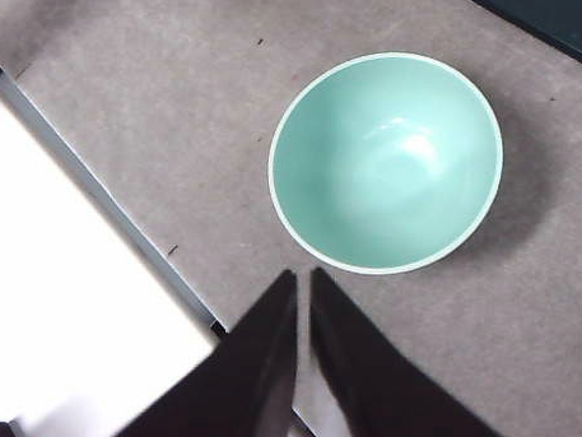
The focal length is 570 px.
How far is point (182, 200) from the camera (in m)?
0.385
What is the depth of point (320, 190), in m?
0.343
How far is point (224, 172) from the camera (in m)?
0.383
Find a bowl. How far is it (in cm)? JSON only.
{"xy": [385, 161], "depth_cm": 35.0}
